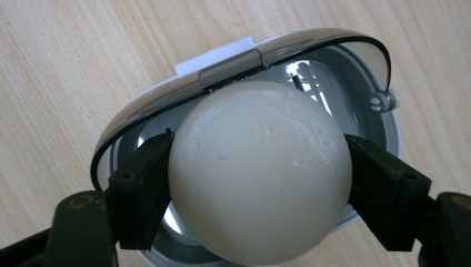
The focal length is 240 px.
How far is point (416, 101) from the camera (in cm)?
15.5
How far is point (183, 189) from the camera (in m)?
0.080
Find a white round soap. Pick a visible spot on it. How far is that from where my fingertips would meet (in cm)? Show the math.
Where the fingertips would meet: pixel (254, 147), depth ≈ 11.2 cm
White round soap: pixel (260, 164), depth ≈ 7.5 cm
Forward = object depth - fingertip depth = 7.5 - 11.2 = -3.7 cm
Right of the fingertips ≈ -0.1 cm
Down from the fingertips ≈ 0.3 cm
Total distance = sqrt(forward^2 + right^2 + down^2) = sqrt((-3.7)^2 + (-0.1)^2 + 0.3^2) = 3.7 cm
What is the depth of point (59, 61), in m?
0.137
